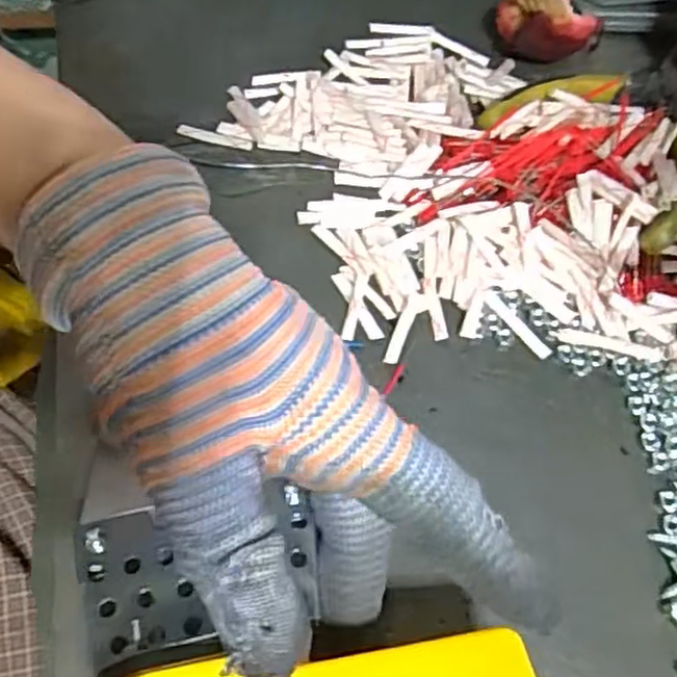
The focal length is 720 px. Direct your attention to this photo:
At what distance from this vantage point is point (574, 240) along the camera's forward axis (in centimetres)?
28.6

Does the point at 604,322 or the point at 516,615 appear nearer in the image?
the point at 516,615

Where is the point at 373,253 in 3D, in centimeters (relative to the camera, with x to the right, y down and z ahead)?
(1.4, -3.4, 28.6)

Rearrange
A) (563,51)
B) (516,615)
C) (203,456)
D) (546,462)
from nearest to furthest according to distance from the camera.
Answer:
1. (203,456)
2. (516,615)
3. (546,462)
4. (563,51)

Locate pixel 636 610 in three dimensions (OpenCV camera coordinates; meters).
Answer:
(0.100, 0.091, 0.242)

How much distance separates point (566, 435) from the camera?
0.267 metres

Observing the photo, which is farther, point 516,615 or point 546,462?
point 546,462

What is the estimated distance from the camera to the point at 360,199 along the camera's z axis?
11.80 inches

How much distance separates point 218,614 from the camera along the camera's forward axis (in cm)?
17.0

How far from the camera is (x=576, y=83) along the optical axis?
1.057ft

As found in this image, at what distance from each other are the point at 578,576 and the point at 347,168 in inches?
7.20

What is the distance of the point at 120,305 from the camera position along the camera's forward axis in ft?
0.531

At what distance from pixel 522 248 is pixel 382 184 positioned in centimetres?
6.5

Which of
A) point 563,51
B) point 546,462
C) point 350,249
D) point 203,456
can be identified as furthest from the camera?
point 563,51

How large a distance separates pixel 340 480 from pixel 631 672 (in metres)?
0.130

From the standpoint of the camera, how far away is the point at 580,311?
0.282m

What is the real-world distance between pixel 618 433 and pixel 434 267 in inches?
3.67

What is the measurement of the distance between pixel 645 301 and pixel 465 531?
150 millimetres

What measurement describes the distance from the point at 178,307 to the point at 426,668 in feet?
0.379

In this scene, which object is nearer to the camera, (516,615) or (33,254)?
(33,254)

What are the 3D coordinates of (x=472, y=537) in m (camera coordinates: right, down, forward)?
(0.034, 0.051, 0.185)

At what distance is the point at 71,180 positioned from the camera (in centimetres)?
16.3

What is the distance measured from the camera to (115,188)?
6.49 inches
